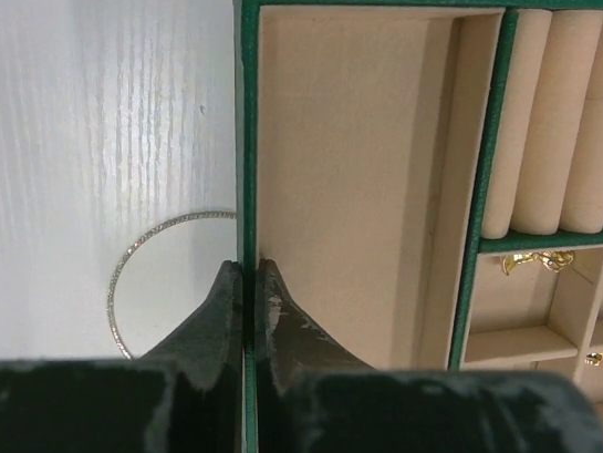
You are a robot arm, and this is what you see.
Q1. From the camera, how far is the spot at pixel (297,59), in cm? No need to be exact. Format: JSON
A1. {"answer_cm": 13}

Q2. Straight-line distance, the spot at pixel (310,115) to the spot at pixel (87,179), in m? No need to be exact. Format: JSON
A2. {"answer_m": 0.12}

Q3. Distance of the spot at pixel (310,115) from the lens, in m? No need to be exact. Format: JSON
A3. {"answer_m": 0.13}

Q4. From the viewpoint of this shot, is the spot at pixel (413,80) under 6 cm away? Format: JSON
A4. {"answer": false}

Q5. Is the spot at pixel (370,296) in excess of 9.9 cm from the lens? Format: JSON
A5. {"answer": true}

